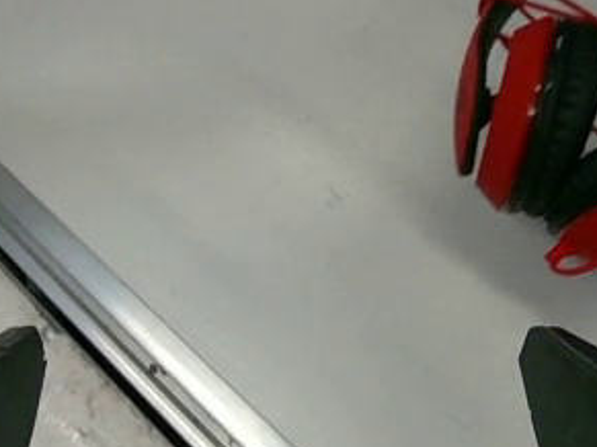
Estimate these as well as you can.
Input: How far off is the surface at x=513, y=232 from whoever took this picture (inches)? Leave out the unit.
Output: 16.6
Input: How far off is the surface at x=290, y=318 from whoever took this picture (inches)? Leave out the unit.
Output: 17.2
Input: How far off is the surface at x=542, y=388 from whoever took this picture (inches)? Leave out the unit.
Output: 5.5
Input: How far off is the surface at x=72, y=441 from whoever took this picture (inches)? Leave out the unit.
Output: 17.3
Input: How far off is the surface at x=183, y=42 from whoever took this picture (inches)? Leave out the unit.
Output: 20.5
